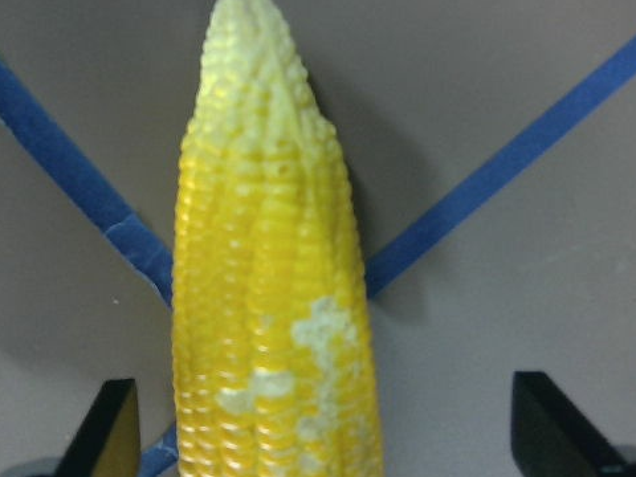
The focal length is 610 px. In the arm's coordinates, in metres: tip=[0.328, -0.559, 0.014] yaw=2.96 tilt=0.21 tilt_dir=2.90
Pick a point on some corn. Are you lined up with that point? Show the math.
Corn: pixel (276, 402)
Spot straight below the gripper: (320, 389)
Gap right in the picture ≈ -0.018 m
Gap up in the picture ≈ 0.014 m, after correcting for the viewing angle (in raw pixels, the point is below the landing spot)
Picture right, in the arm's axes = (cos(yaw), sin(yaw)) = (cos(2.96), sin(2.96)) = (-0.984, 0.181)
Picture up, in the arm's axes = (-sin(yaw), cos(yaw)) = (-0.181, -0.984)
Move = gap right · picture right + gap up · picture up = -0.018 · (-0.984, 0.181) + 0.014 · (-0.181, -0.984) = (0.015, -0.017) m
Target = tip + move = (0.328, -0.559) + (0.015, -0.017) = (0.343, -0.576) m
Length of the move = √(0.015² + (-0.017)²) = 0.023 m
Lined up (within 0.02 m)? 0.023 ≥ 0.02, so no
